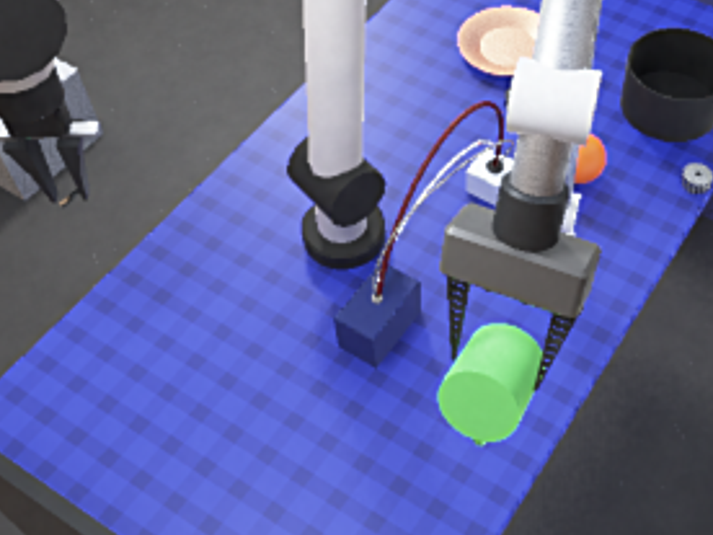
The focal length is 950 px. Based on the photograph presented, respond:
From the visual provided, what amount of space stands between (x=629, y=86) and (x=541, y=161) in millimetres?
858

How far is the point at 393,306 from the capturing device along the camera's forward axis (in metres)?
1.274

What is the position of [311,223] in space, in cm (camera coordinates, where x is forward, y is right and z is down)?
(142.0, -6.4, -6.5)

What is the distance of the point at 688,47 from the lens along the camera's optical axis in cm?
154.8

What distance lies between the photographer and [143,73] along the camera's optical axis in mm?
2807

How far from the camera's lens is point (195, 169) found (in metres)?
2.578

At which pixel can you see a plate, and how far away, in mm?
[499, 40], 1671 mm

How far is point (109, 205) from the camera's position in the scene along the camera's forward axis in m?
2.525

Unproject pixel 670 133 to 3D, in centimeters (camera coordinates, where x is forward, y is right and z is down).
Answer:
(149.3, 50.3, -21.6)

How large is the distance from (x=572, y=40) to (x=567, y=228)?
2.079ft

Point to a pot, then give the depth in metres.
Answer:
[688, 76], 1.588 metres

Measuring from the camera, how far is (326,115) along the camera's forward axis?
120.1 cm

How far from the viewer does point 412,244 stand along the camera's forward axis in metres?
1.427

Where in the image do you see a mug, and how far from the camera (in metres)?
(492,383), 0.822 metres

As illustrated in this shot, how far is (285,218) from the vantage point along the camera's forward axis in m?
1.474
